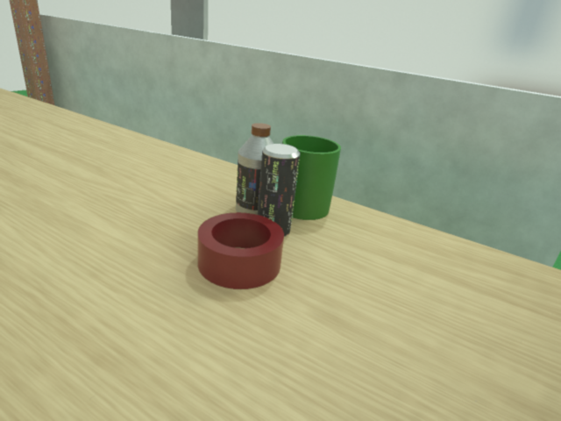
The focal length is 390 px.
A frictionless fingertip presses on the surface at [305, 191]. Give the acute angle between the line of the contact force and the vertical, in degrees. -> ~89°
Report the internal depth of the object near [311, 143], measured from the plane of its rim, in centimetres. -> ~11 centimeters
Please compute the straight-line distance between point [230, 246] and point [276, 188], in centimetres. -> ~10 centimeters
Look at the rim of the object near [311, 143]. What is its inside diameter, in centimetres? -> ~9 centimeters
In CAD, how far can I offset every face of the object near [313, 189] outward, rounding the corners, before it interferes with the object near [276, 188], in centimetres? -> ~3 centimeters
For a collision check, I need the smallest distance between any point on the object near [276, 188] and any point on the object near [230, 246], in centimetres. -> ~2 centimeters
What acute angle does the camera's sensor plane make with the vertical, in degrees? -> ~27°
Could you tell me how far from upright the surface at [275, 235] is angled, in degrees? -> ~88°
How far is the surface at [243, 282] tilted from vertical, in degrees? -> ~0°
